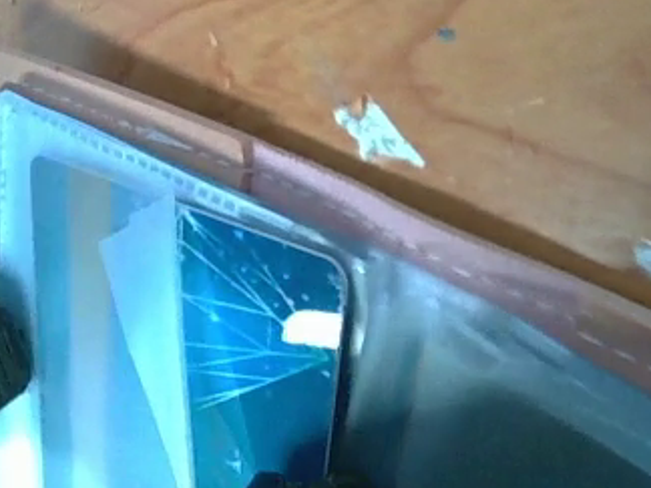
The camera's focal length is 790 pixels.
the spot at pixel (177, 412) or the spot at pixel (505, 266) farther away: The spot at pixel (177, 412).
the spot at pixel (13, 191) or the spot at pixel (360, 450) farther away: The spot at pixel (13, 191).
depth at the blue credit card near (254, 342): 0.09 metres.
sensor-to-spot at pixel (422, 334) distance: 0.08 metres.
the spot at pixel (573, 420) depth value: 0.07 metres.
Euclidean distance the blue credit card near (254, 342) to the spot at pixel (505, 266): 0.03 metres.
